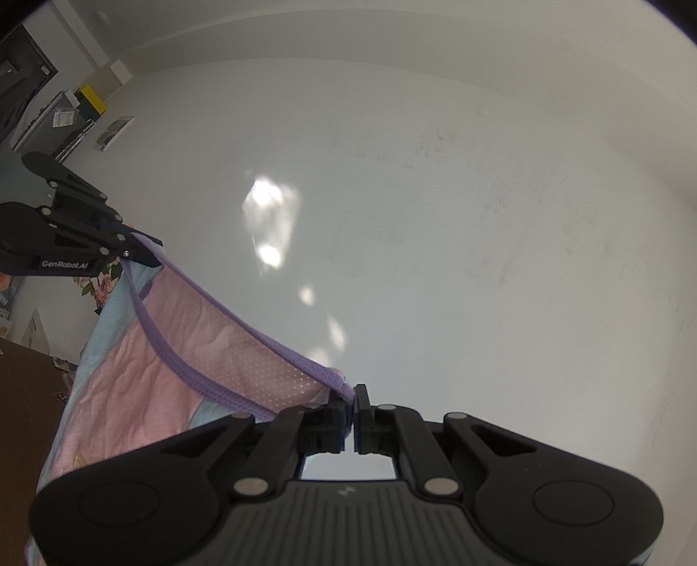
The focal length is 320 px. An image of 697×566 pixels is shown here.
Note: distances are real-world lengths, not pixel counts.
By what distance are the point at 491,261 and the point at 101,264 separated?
0.80 m

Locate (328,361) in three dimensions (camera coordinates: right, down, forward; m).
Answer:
(-0.045, 0.106, 0.756)

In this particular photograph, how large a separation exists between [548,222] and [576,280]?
0.19 m

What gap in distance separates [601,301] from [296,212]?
90.3cm

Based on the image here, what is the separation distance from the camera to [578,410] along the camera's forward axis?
597 millimetres

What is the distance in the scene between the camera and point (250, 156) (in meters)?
1.06

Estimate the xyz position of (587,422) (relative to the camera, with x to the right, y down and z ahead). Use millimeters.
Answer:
(568, 252, 581)

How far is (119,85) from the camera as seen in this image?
2096 mm

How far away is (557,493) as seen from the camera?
46 millimetres

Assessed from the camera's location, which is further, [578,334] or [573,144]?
[573,144]

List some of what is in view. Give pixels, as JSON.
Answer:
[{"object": "brown floor", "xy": [26, 392]}, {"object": "dark doorway", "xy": [18, 87]}]

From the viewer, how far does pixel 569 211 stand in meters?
0.76

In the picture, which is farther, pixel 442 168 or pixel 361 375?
pixel 442 168

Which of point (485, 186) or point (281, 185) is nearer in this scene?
point (485, 186)

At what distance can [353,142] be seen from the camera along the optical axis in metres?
0.98

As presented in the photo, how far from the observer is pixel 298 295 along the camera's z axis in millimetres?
828

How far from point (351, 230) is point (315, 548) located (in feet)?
2.84

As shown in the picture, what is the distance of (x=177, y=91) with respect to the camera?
1.54 m
